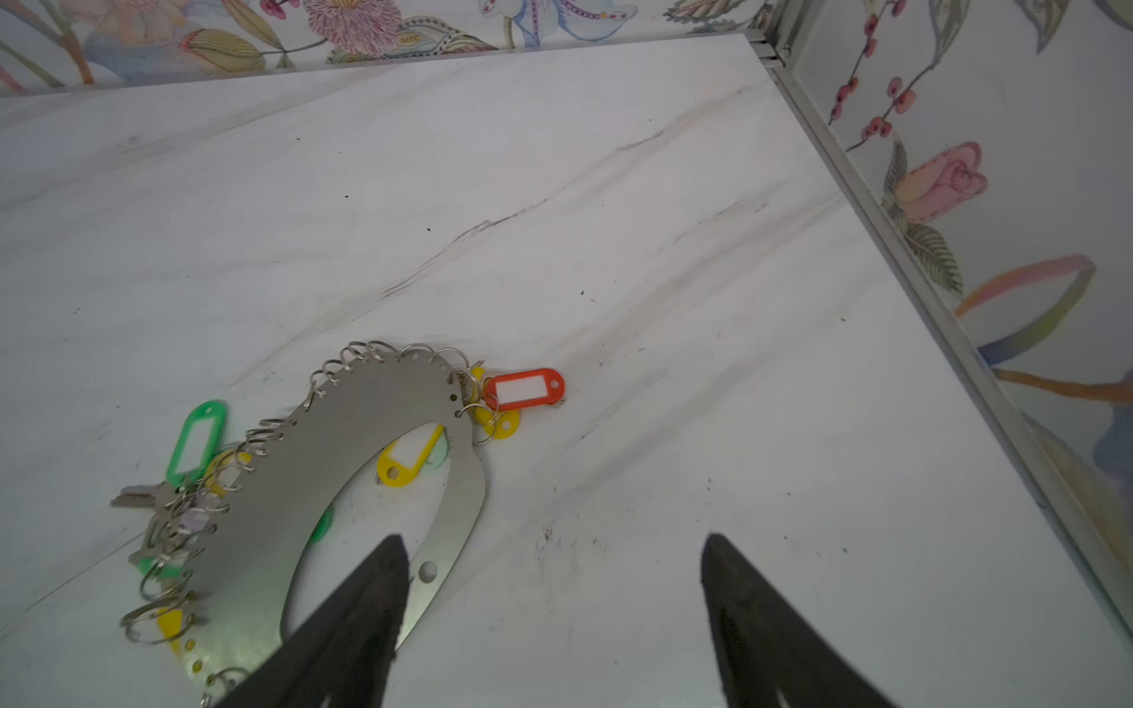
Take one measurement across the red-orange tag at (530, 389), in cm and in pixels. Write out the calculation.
Real span ≈ 5.0 cm
Edges: (483, 393), (565, 387)
Span in the image = √((565 − 483)² + (393 − 387)²) = 82 px
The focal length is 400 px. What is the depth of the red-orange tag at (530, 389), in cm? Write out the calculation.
Distance from the camera = focal length × real span ÷ span in the image = 400 × 5.0 ÷ 82 = 24.4 cm
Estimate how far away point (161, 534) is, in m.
0.21
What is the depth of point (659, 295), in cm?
27.6
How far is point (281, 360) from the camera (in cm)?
25.8
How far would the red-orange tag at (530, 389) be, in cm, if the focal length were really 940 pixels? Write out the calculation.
Distance from the camera = focal length × real span ÷ span in the image = 940 × 5.0 ÷ 82 = 57.3 cm
